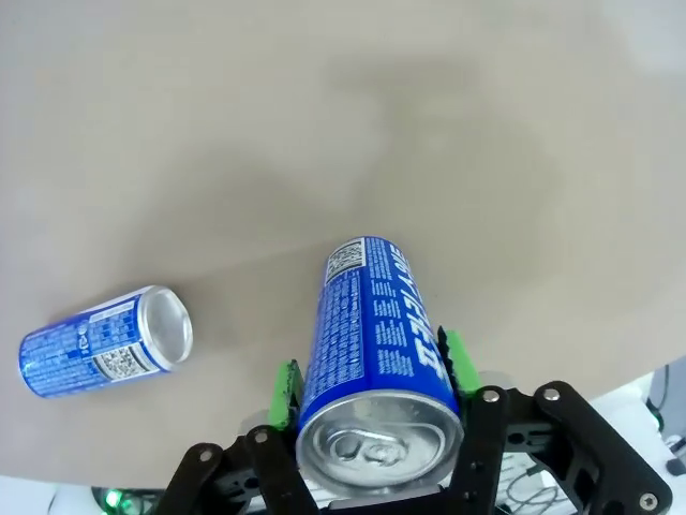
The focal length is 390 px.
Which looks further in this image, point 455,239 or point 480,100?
point 455,239

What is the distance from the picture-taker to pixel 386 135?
198 millimetres

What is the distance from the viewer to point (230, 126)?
193 millimetres

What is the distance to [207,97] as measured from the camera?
0.186 m

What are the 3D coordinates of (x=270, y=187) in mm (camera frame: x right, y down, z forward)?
(-41, -42, 207)

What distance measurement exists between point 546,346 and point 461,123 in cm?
16.9

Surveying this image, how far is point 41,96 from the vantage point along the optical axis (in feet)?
0.576

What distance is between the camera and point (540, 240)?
0.222 metres

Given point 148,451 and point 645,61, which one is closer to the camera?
point 645,61

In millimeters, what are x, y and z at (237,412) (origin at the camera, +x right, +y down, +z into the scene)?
(-81, 111, 269)

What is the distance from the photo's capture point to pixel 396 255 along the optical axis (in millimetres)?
192

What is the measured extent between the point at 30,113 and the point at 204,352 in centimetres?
20.4

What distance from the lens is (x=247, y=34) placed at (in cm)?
17.4

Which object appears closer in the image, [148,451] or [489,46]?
[489,46]

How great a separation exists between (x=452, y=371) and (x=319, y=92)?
149mm

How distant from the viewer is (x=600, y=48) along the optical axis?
175mm

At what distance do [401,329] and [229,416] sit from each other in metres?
0.206
